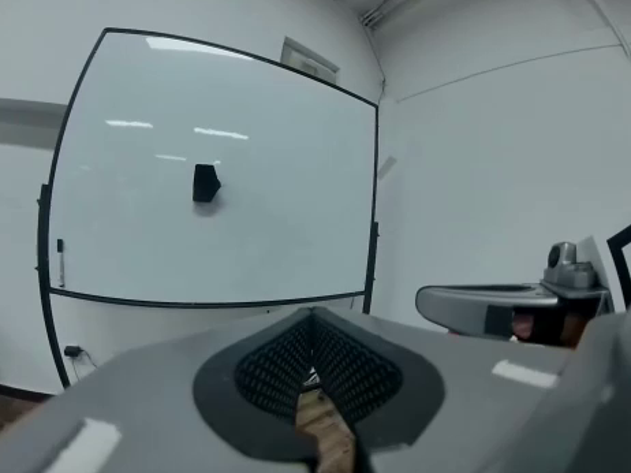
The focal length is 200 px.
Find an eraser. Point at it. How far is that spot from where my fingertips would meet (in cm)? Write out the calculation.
Where the fingertips would meet: pixel (328, 303), depth ≈ 11.0 cm
Eraser: pixel (205, 185), depth ≈ 54.8 cm
Forward = object depth - fingertip depth = 54.8 - 11.0 = 43.8 cm
Right of the fingertips ≈ -31.9 cm
Down from the fingertips ≈ -12.1 cm
Straight-line distance = √(forward² + right² + down²) = √(43.8² + (-31.9)² + (-12.1)²) = 55.5 cm
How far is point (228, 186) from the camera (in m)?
0.61
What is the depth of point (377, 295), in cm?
148.5
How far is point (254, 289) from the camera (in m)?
0.64
